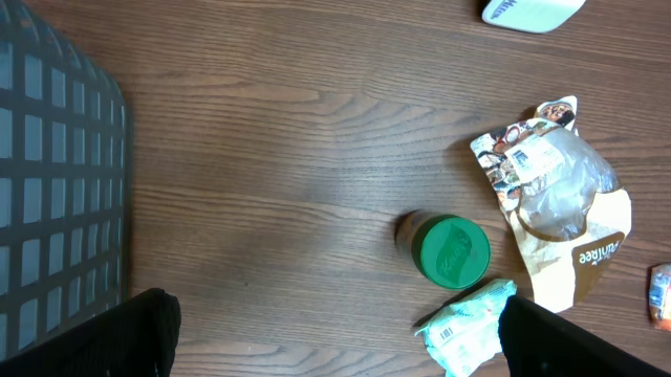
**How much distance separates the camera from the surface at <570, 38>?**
I'd say 39.6cm.

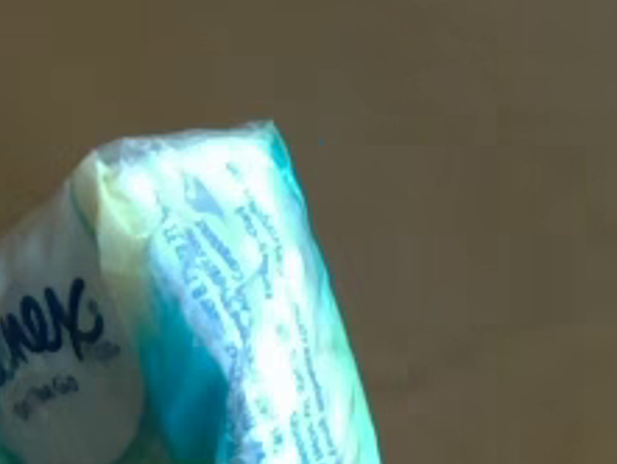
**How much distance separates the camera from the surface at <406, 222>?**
I'd say 21.9cm.

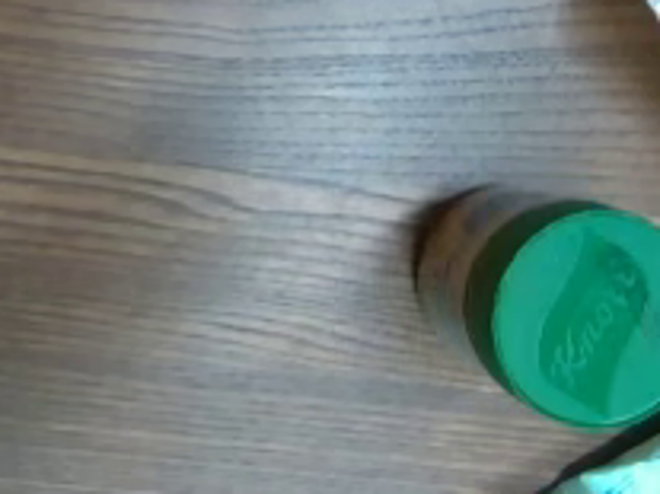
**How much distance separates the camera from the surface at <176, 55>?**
I'd say 36.4cm.

